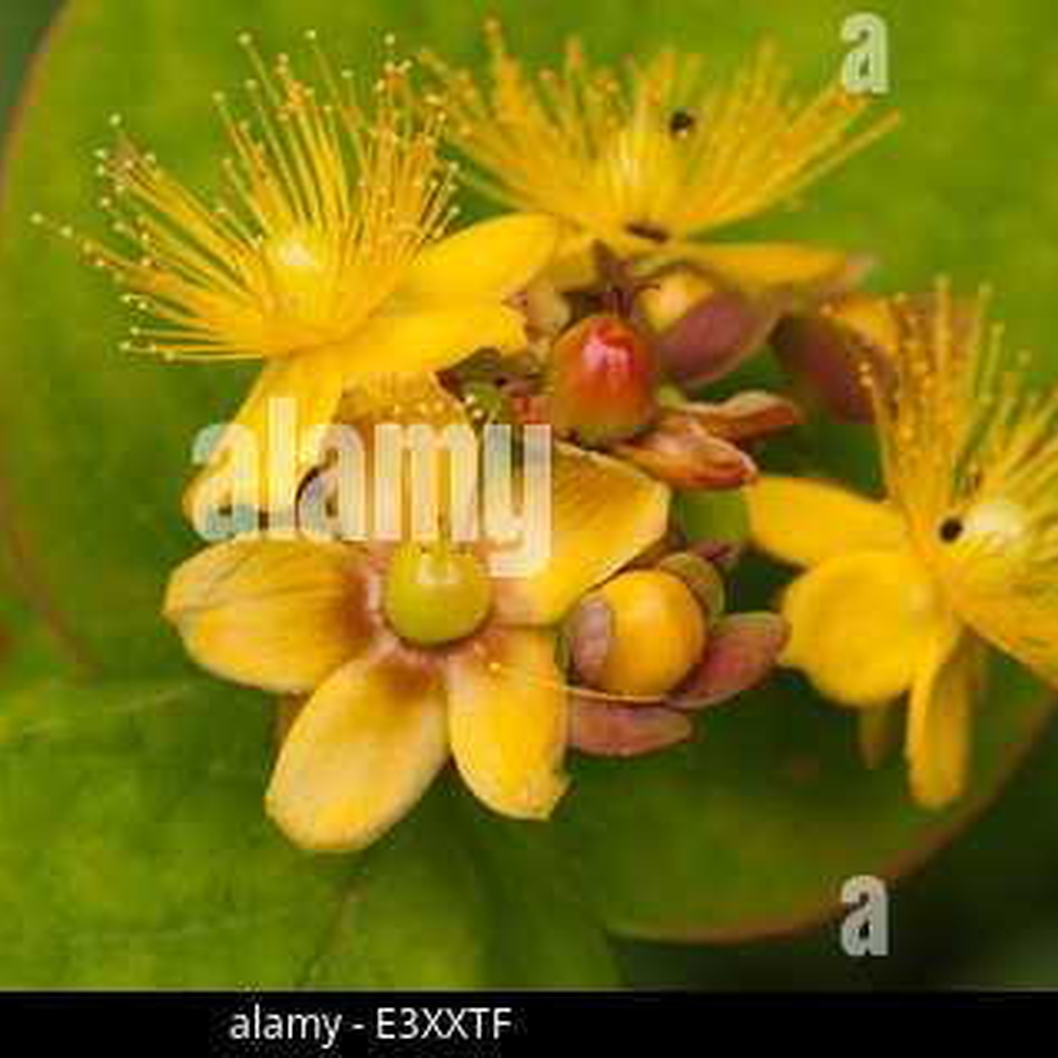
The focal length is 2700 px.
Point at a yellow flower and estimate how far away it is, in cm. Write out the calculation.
Pixel: (316, 253)
Opposite edges: (38, 220), (555, 240)
Size in the image = √((555 - 38)² + (240 - 220)²) = 517 px
Real size ≈ 3.1 cm
Depth = focal length × real size / size in the image = 2700 × 3.1 / 517 = 16.2 cm
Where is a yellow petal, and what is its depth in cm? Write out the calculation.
Pixel: (359, 751)
Opposite edges: (296, 844), (426, 661)
Size in the image = √((426 - 296)² + (844 - 661)²) = 224 px
Real size ≈ 1.3 cm
Depth = focal length × real size / size in the image = 2700 × 1.3 / 224 = 15.7 cm
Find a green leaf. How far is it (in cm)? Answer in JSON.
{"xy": [81, 860], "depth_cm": 16.1}
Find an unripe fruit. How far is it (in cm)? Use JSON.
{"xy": [601, 379], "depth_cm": 15.2}
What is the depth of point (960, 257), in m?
0.18
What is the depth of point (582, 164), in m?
0.17
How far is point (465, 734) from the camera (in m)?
0.15
